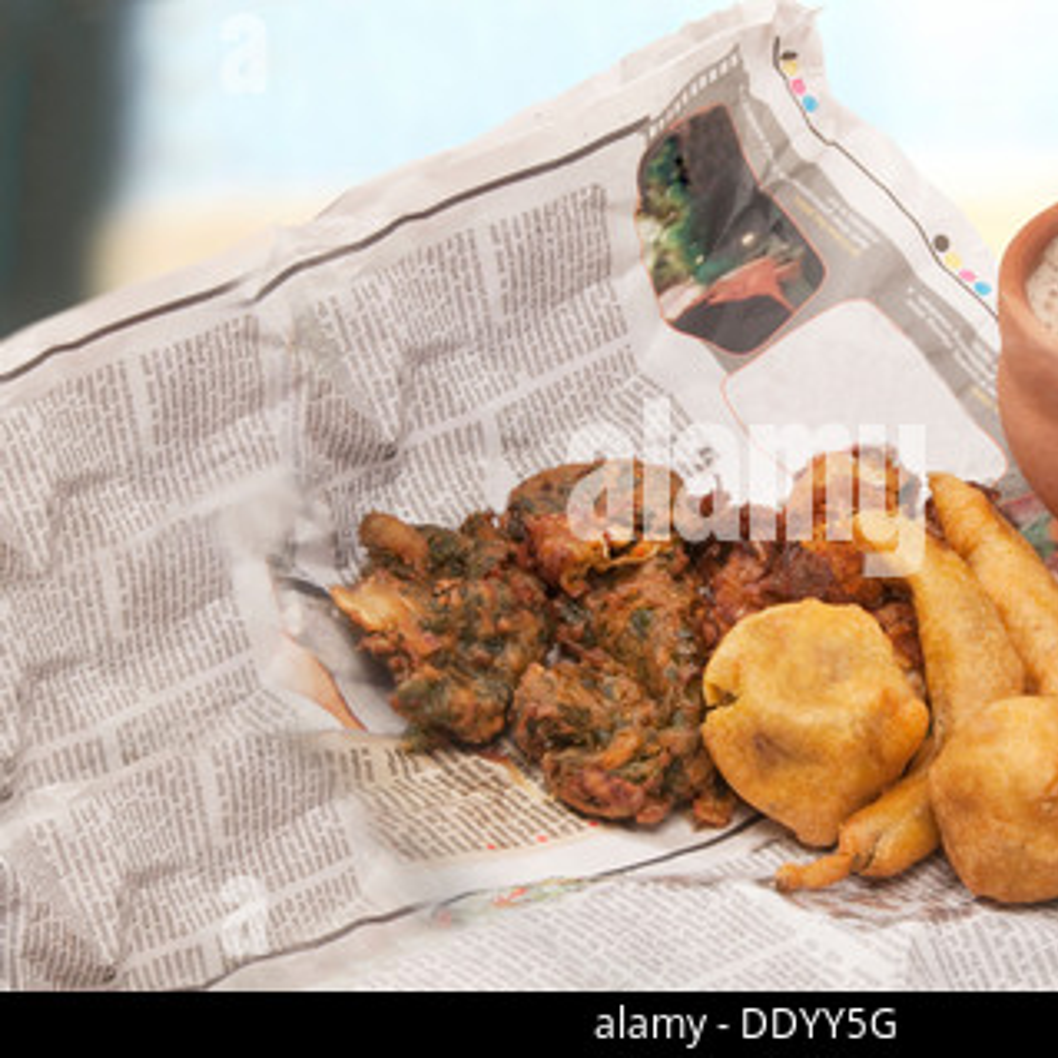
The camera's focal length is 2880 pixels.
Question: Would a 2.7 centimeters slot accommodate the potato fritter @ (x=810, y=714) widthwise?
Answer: No

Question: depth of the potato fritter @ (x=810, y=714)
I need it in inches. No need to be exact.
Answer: About 25 inches

